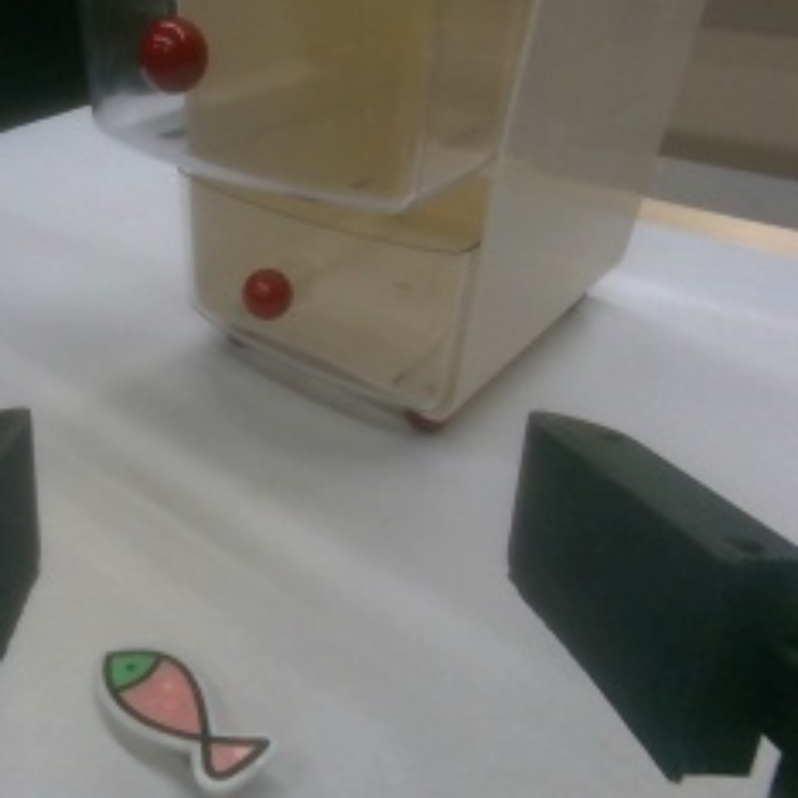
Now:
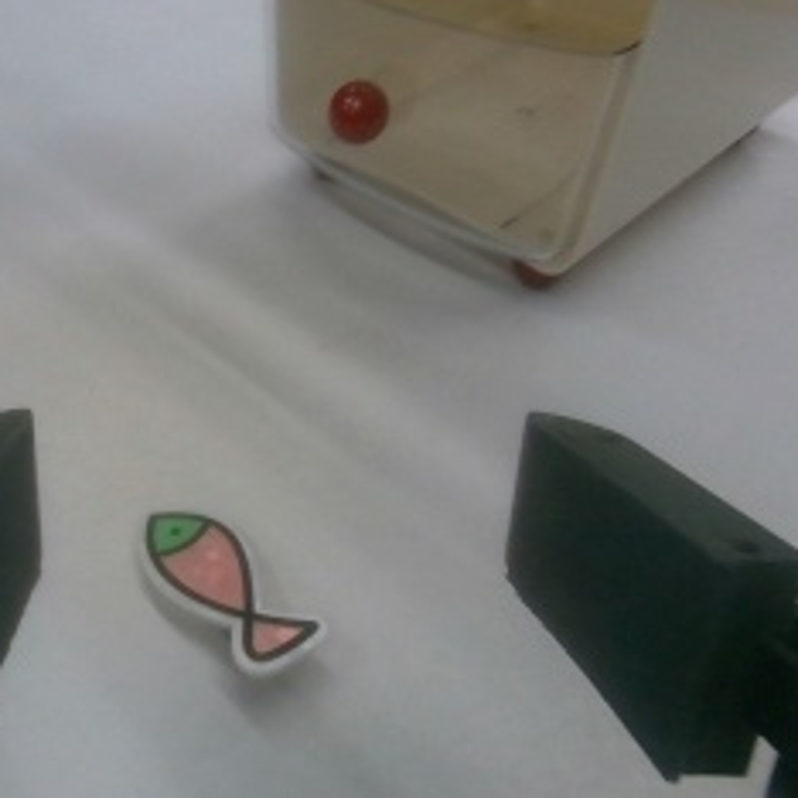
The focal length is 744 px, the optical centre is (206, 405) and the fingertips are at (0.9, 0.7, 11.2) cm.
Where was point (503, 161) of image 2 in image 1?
[388, 330]
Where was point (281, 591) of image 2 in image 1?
[232, 716]
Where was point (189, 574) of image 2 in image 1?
[147, 706]
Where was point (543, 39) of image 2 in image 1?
[408, 238]
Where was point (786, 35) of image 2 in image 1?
[596, 222]
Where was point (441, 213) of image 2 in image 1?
[342, 372]
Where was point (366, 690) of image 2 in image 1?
out of view
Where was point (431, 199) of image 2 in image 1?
[332, 362]
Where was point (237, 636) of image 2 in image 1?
[196, 758]
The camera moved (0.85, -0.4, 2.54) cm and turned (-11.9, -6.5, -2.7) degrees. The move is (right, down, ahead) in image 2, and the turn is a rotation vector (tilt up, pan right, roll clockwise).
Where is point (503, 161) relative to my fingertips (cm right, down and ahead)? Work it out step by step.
In image 1: (388, 330)
Lens distortion: small, but the parallax is too slight for a reliable depth
Depth by eye ≈ 20.0 cm
Right of the camera = (x - centre x) · depth / focal length = (503 - 206) · 20.0 / 744 = 8.0 cm
Down from the camera = (y - centre y) · depth / focal length = (161 - 405) · 20.0 / 744 = -6.6 cm
From the fingertips = (right, down, depth) - fingertips = (8.0, -6.6, 20.0) - (0.9, 0.7, 11.2) = (7.1, -7.3, 8.8) cm
If I closed now, would that point be between the fingertips? no
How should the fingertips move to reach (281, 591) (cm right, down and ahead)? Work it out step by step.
In image 1: (232, 716)
Lens distortion: small
Without the rotation = (232, 716) rotated by (11.9, 6.5, 2.7) degrees = (303, 551)
Disparity in y = 551 - 591 = -40 px
Pixels from centre = 551 - 405 = 146 px
Depth = (focal length · move down - pixels from centre · move ahead) / disparity = (744 · (-0.4) - 146 · 2.54) / (-40) = (-297.6 - 370.84) / (-40) = -668.44 / (-40) = 16.7 cm
Right of the camera = (x - centre x) · depth / focal length = (281 - 206) · 16.7 / 744 = 1.7 cm
Down from the camera = (y - centre y) · depth / focal length = (591 - 405) · 16.7 / 744 = 4.2 cm
From the fingertips = (right, down, depth) - fingertips = (1.7, 4.2, 16.7) - (0.9, 0.7, 11.2) = (0.8, 3.5, 5.5) cm
If I closed now, would that point be between the fingertips? no
